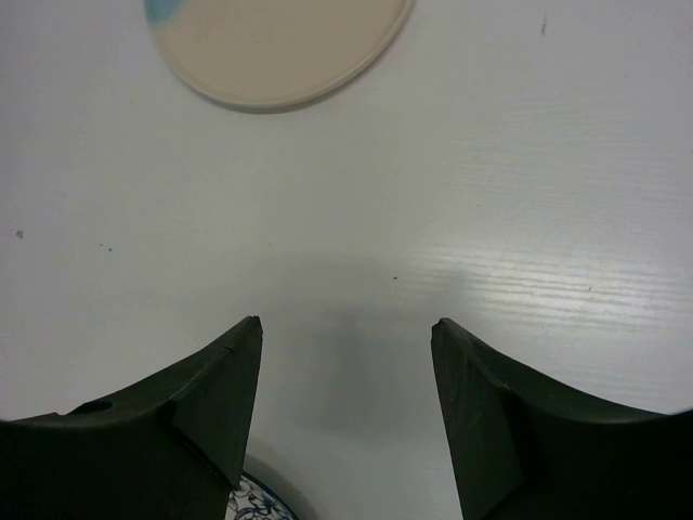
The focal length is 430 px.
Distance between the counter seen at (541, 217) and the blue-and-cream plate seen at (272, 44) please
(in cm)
That's roughly 21.7 cm.
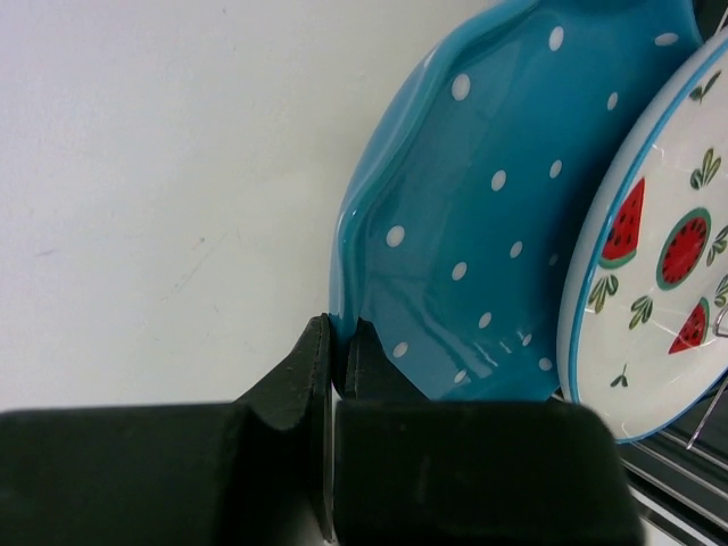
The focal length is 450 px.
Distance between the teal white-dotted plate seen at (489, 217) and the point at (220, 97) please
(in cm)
That's roughly 18.1 cm.
